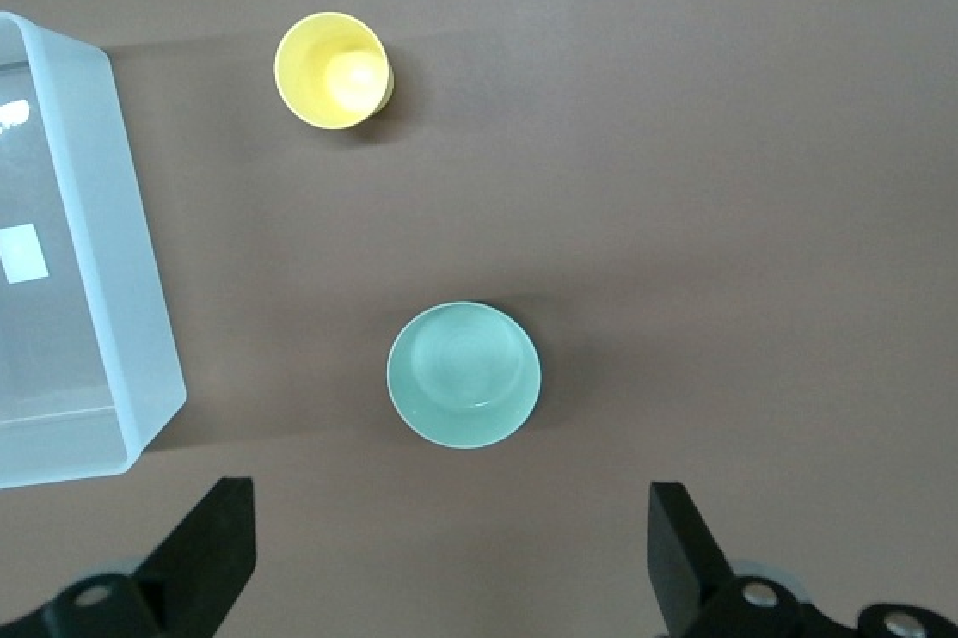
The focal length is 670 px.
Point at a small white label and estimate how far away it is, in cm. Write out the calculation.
Position in the image: (16, 241)
Edge pixels: (12, 227), (28, 279)
Size in pixels = sqrt((28 - 12)**2 + (279 - 227)**2) = 54 px
Actual size ~ 4.5 cm
Distance from the camera = focal length * actual size / size in pixels = 670 * 4.5 / 54 = 55.8 cm
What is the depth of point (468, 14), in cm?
51.5
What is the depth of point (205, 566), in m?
0.12
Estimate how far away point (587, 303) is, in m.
0.56
